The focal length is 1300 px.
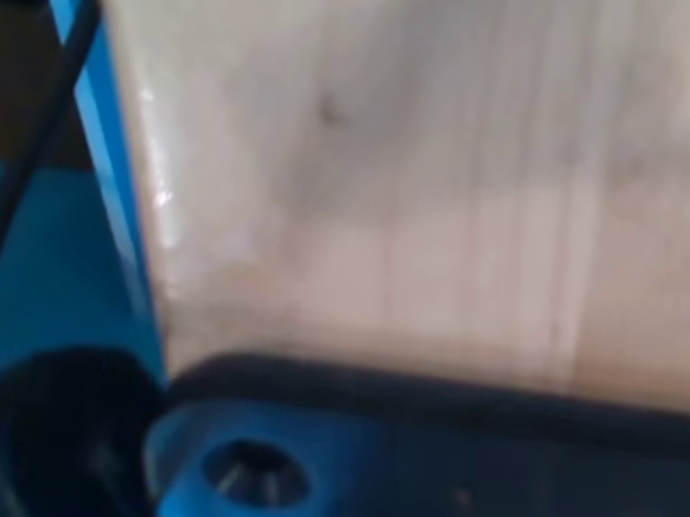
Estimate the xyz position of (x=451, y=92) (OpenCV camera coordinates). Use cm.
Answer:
(0.9, -1.4, 10.9)

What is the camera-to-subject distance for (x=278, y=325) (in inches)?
5.19

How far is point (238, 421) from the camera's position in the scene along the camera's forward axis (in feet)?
0.441

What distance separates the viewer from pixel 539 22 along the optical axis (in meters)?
0.103

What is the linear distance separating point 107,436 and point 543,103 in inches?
2.67

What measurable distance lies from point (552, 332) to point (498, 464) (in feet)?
0.052

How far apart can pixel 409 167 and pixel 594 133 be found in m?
0.017

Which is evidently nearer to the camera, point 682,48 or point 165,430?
point 682,48

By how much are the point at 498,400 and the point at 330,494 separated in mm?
22

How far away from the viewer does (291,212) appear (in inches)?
4.77

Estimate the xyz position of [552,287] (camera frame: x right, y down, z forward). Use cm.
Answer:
(1.9, 0.3, 12.1)

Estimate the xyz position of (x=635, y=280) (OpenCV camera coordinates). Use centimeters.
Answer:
(2.7, 0.2, 11.9)

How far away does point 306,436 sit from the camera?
0.440 ft

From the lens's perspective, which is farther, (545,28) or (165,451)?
(165,451)

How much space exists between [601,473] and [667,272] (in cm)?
2.4

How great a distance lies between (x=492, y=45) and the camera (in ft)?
0.346

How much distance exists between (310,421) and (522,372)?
2.2 cm

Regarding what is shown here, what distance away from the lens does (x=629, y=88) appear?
0.106 meters

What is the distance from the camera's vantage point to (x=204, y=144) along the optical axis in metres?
0.118

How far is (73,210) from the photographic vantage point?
52.71 inches
